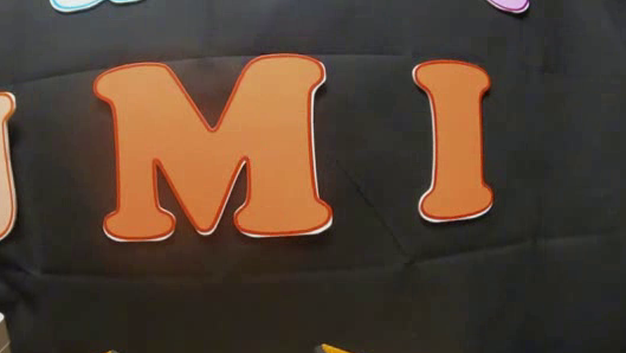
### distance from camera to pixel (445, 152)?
65.7 cm

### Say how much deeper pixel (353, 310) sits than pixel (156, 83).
10.4 cm

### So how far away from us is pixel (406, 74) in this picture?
64.3 cm

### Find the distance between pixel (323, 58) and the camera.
60.9 cm

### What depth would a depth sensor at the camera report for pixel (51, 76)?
51.2 cm

